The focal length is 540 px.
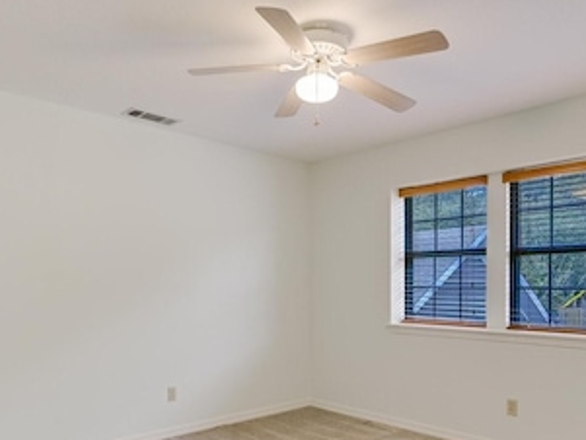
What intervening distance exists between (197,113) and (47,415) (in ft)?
7.68

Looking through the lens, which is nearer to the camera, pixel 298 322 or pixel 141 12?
pixel 141 12

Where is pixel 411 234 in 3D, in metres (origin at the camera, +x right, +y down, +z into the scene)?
(1.03, 0.15, 4.84)

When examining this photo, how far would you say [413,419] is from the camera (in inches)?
172

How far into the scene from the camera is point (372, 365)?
4762 millimetres

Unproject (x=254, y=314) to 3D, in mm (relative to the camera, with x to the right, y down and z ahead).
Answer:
(-361, 880, 4895)

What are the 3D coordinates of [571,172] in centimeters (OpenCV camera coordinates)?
(187, -29, 383)

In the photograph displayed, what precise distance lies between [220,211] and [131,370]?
1548 mm

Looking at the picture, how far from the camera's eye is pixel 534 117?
3.94m

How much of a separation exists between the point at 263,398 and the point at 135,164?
2.36m

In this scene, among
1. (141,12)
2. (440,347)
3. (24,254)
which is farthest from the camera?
(440,347)

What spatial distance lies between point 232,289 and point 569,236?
104 inches

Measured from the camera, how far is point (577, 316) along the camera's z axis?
3.73 metres

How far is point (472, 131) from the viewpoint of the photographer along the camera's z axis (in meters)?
4.29

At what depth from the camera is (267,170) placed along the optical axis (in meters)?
5.16

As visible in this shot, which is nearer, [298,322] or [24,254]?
[24,254]

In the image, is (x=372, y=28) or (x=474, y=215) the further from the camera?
(x=474, y=215)

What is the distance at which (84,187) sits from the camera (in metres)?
3.89

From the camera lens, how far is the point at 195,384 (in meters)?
4.37

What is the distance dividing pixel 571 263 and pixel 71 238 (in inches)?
136

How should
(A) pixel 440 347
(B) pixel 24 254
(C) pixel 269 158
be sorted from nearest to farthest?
(B) pixel 24 254
(A) pixel 440 347
(C) pixel 269 158

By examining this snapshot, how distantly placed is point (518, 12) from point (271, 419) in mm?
3609

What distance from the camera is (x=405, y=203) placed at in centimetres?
489
